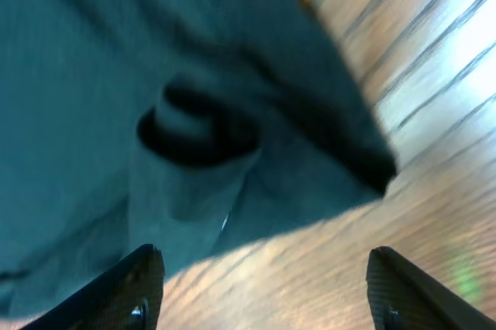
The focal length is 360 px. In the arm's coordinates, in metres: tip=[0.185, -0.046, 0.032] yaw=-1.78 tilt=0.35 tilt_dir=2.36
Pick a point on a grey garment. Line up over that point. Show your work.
Grey garment: pixel (76, 28)
Going straight down, the gripper lands at: (287, 158)
Error right in the image ≈ -0.070 m
Error up in the image ≈ 0.039 m
Image right, in the arm's axes = (cos(yaw), sin(yaw)) = (cos(-1.78), sin(-1.78)) = (-0.208, -0.978)
Image up, in the arm's axes = (-sin(yaw), cos(yaw)) = (0.978, -0.208)
Move = error right × image right + error up × image up = -0.070 × (-0.208, -0.978) + 0.039 × (0.978, -0.208) = (0.053, 0.060) m
Goal = tip + move = (0.185, -0.046) + (0.053, 0.060) = (0.238, 0.014) m
Length of the move = √(0.053² + 0.060²) = 0.080 m
Already lined up (within 0.02 m)? 0.080 ≥ 0.02, so no
